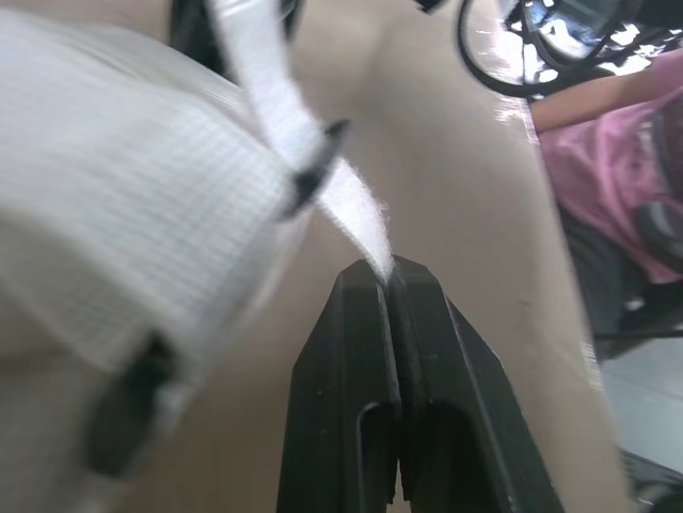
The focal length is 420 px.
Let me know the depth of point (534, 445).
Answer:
0.056 m
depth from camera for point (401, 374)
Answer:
0.062 m
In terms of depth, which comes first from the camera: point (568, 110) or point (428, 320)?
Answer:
Point (428, 320)
